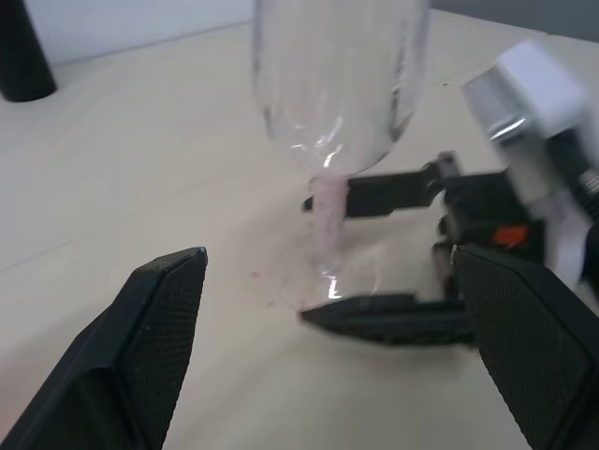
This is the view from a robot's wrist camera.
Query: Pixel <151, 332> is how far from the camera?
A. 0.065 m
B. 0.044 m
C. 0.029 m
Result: A
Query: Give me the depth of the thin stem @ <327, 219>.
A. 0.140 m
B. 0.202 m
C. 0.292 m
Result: B
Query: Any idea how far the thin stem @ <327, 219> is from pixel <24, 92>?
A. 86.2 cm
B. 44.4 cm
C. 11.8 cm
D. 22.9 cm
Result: B
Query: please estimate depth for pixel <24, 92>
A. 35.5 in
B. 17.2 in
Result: B
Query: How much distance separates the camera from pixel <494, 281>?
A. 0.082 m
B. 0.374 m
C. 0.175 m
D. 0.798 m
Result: A
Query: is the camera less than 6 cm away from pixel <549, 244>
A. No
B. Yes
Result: A
